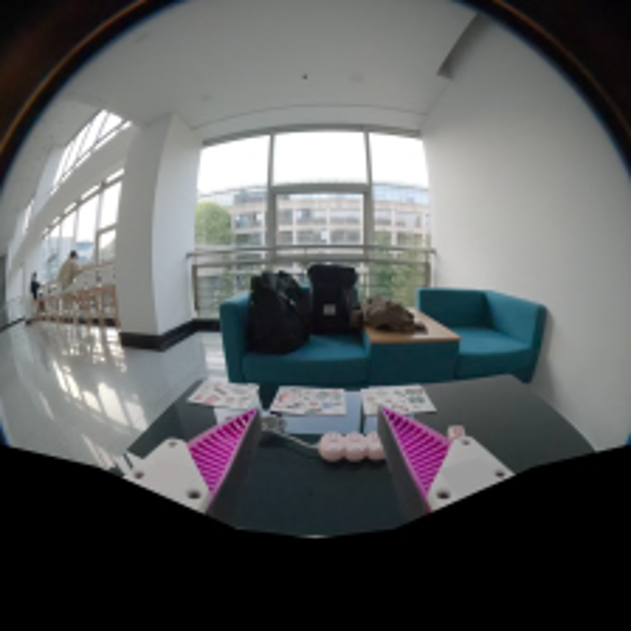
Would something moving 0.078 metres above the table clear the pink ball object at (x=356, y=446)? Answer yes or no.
yes
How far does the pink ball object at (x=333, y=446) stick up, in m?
approx. 0.036 metres
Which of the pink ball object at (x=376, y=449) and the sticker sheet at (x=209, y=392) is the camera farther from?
the sticker sheet
